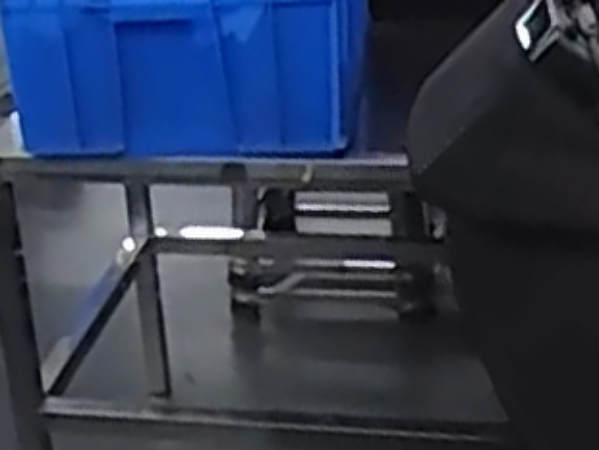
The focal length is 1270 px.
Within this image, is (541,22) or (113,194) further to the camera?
(113,194)

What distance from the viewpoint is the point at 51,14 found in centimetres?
118.3

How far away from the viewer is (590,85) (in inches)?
27.40

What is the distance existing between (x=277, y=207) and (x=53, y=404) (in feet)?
2.879

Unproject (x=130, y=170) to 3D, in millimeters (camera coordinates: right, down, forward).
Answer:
(-174, -56, 1296)

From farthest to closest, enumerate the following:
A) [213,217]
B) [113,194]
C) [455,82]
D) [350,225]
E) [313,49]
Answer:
[113,194]
[350,225]
[213,217]
[313,49]
[455,82]

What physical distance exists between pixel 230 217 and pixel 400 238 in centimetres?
26.9

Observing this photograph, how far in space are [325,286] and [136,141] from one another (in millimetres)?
959

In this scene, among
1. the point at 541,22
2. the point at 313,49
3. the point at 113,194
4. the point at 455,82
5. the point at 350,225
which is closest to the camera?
the point at 541,22

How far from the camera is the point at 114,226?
8.103ft

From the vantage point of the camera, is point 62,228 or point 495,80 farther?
point 62,228

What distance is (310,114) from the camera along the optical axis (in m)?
1.213

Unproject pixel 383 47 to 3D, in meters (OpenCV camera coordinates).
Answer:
(0.111, -0.235, 1.673)

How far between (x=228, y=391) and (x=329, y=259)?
28.8cm

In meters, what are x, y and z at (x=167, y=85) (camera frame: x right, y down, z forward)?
(-0.128, -0.135, 1.221)

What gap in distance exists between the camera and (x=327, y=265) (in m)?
2.114

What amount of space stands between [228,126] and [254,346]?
1029mm

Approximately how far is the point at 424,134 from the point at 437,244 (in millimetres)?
1262

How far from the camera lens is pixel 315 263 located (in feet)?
7.008

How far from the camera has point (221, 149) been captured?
1.244 m

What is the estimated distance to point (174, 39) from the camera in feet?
3.894

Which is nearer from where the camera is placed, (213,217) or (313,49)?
(313,49)

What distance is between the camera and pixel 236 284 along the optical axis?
7.069 ft
